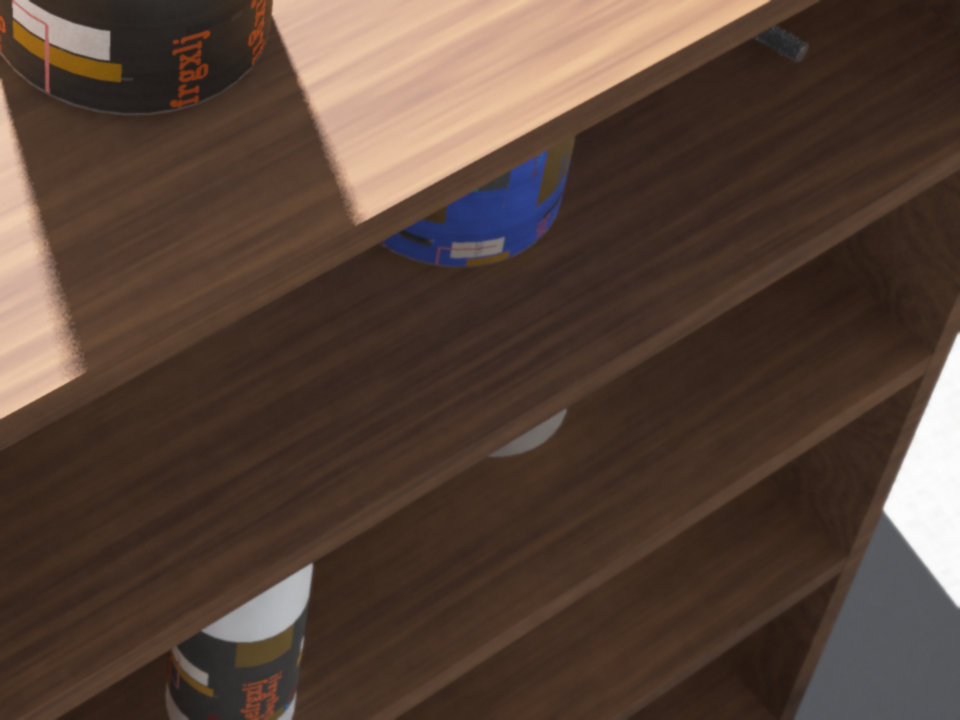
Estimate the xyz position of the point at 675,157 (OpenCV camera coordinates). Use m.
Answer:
(0.065, -0.067, 0.909)

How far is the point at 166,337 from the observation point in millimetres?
663

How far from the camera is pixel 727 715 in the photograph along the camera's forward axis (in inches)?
50.75

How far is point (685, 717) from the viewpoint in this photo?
128.6cm

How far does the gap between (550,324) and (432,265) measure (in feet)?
0.140

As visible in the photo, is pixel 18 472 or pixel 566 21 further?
pixel 18 472

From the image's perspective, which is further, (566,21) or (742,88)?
(742,88)

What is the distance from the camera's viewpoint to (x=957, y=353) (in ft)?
7.733

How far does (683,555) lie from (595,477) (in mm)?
170

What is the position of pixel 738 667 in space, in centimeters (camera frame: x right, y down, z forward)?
(12.3, 14.6, 129.7)

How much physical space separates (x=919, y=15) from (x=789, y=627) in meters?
0.370

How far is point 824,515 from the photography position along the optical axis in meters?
1.175

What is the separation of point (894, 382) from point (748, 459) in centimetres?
7.4

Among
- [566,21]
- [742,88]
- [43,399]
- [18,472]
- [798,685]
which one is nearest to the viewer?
[43,399]

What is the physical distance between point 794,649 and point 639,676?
14.4 cm

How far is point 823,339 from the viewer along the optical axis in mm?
1057

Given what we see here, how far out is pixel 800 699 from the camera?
4.222ft

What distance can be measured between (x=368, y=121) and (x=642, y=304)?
0.610ft

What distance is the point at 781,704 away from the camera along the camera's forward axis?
1.280 m

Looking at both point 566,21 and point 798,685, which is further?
point 798,685

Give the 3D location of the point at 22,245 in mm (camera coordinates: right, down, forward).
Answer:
(-112, -28, 670)

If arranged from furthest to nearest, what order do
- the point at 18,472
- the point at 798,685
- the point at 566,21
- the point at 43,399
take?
the point at 798,685, the point at 18,472, the point at 566,21, the point at 43,399

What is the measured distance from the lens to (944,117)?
3.067ft
